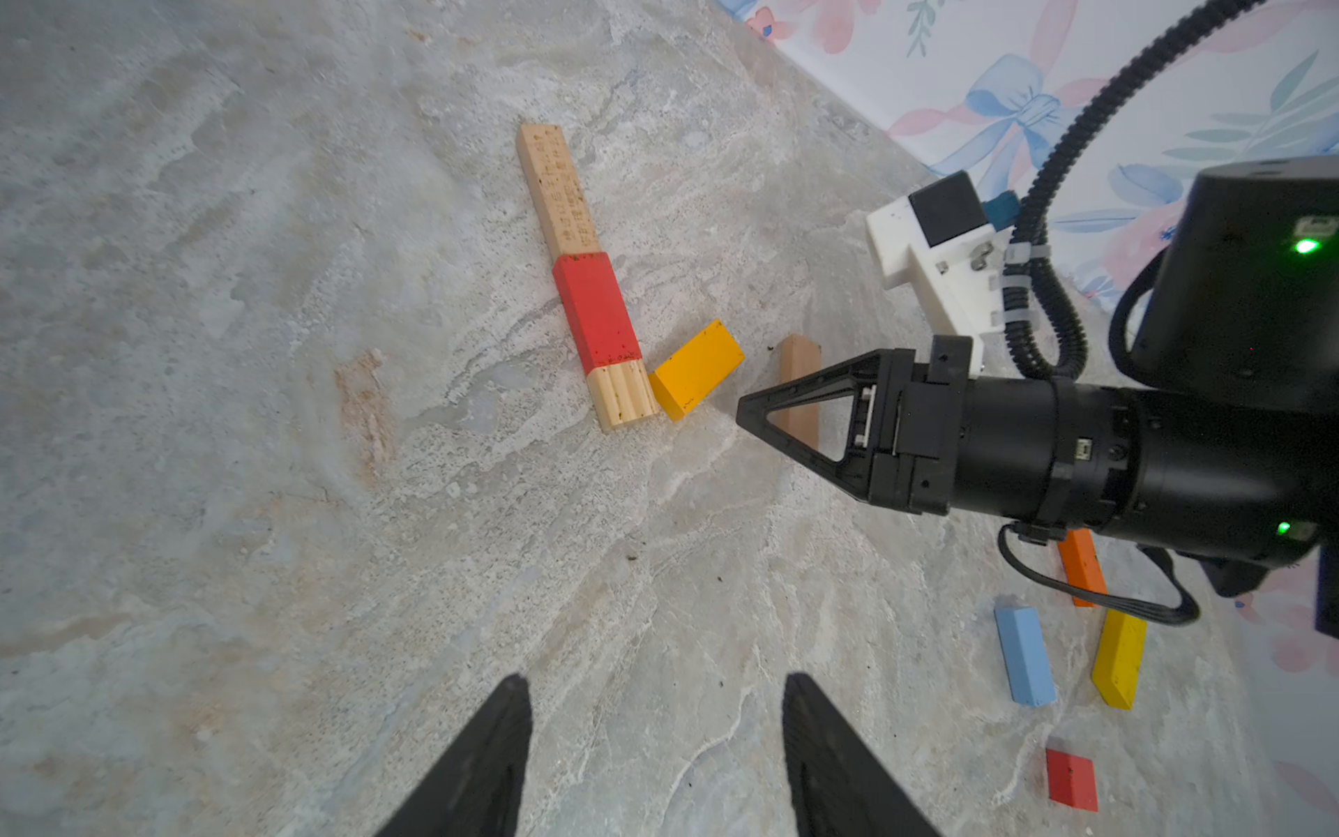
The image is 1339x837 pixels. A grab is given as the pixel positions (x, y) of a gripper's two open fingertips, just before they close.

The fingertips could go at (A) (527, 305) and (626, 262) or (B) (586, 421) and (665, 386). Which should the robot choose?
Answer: A

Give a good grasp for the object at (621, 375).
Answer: [[534, 282], [621, 273]]

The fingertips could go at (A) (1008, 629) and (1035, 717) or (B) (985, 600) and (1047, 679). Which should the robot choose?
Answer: B

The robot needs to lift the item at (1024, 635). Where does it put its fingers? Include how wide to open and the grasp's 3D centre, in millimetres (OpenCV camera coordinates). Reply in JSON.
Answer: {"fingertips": [[1006, 596], [1026, 715]], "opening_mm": 76, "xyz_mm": [267, 160, 351]}

